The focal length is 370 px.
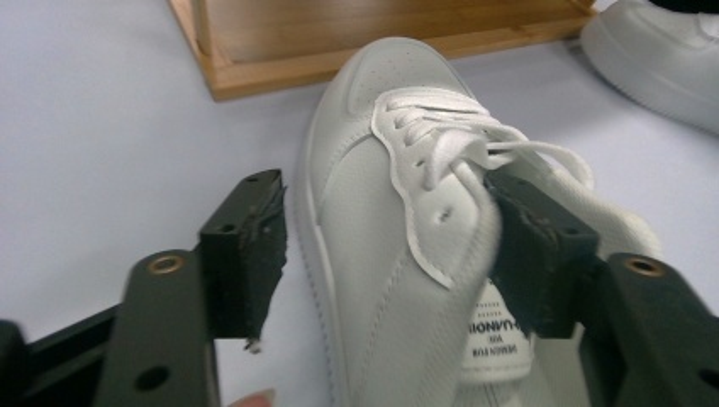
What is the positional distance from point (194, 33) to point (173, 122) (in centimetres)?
8.2

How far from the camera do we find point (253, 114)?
0.24 m

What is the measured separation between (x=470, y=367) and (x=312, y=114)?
0.599ft

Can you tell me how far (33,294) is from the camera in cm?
15.2

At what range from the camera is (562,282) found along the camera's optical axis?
0.249 ft

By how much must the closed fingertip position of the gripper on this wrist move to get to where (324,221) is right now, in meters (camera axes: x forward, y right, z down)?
(0.047, -0.019, 0.012)

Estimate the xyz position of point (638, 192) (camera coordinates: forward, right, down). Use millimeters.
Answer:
(276, 211, -9)

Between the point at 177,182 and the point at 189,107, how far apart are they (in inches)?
2.28

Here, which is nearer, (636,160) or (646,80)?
(636,160)

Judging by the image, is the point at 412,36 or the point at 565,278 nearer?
the point at 565,278

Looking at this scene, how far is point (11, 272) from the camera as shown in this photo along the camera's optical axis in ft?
0.51

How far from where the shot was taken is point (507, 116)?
0.969ft

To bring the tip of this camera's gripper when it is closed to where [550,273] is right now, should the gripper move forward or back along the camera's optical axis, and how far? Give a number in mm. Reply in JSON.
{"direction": "back", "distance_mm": 32}

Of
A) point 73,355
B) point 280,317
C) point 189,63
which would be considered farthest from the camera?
point 189,63

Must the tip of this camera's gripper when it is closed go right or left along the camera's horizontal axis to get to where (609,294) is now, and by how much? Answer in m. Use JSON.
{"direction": "right", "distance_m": 0.040}

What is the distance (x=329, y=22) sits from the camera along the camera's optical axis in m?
0.31

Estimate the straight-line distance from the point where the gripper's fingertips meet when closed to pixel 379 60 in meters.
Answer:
0.12

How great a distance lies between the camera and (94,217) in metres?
0.18

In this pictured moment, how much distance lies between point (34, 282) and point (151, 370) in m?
0.15

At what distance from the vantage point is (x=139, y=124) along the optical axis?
0.696 feet

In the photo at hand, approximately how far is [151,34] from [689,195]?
424mm

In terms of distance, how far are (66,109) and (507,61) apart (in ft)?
1.13

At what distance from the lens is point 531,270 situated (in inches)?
3.19

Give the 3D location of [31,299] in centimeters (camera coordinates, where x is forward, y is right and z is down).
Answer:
(15.1, -13.6, 3.9)

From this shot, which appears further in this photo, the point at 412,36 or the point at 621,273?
the point at 412,36

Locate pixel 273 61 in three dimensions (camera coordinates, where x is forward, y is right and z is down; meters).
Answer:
(0.258, -0.060, -0.100)

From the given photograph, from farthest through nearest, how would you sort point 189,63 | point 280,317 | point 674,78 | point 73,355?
1. point 674,78
2. point 189,63
3. point 280,317
4. point 73,355
